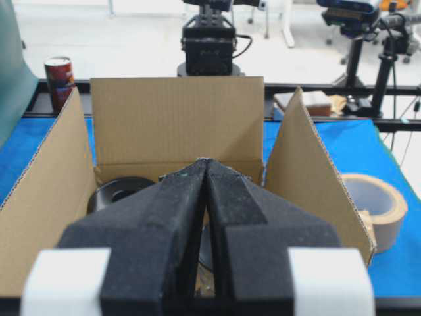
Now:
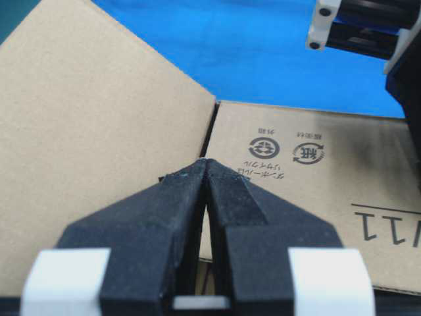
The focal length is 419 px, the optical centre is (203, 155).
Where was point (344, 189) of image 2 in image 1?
hidden
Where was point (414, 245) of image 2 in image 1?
hidden
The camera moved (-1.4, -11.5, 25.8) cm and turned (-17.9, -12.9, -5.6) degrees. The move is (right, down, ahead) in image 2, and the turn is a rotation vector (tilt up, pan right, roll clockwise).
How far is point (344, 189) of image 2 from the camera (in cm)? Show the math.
Same point in image 1: hidden, so can't triangulate
Depth by eye ~ 18.0 cm
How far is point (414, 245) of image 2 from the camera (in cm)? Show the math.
Same point in image 1: hidden, so can't triangulate
Depth by eye ~ 16.0 cm
